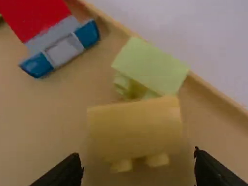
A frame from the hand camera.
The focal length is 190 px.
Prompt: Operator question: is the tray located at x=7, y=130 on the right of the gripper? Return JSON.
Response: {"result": false}

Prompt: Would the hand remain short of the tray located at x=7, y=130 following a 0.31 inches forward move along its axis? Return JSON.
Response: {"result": true}

